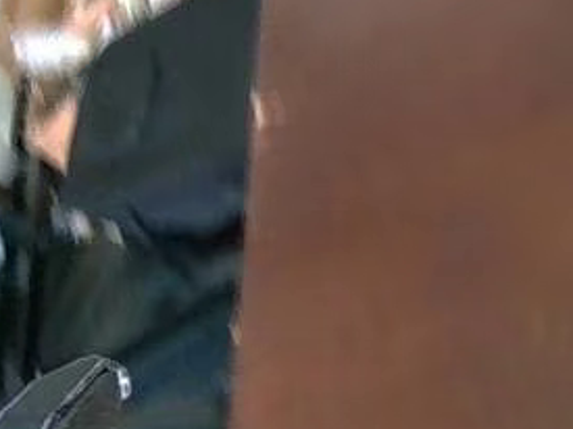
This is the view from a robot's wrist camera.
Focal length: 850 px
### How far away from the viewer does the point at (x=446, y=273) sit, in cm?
21.9

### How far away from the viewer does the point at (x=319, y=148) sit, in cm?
27.7

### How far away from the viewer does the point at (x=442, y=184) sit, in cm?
23.5

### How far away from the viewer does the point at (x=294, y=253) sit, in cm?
26.3

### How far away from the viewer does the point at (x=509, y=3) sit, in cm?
24.9

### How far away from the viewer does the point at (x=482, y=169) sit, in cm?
22.8

